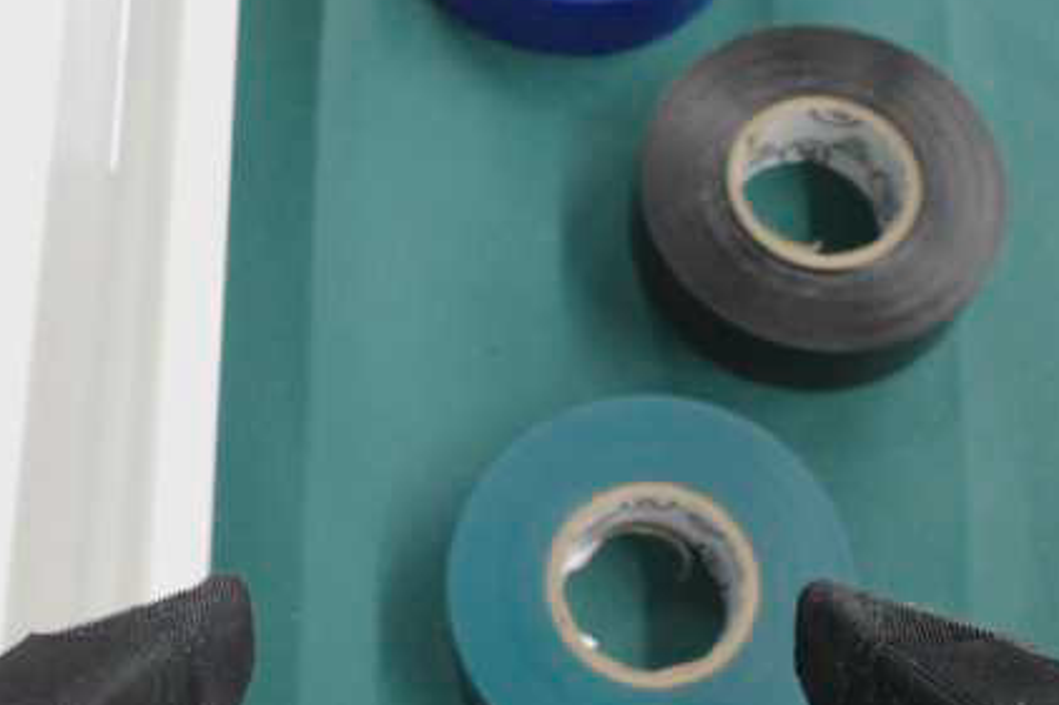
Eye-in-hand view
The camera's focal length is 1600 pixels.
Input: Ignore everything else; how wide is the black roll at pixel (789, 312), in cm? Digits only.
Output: 6.8
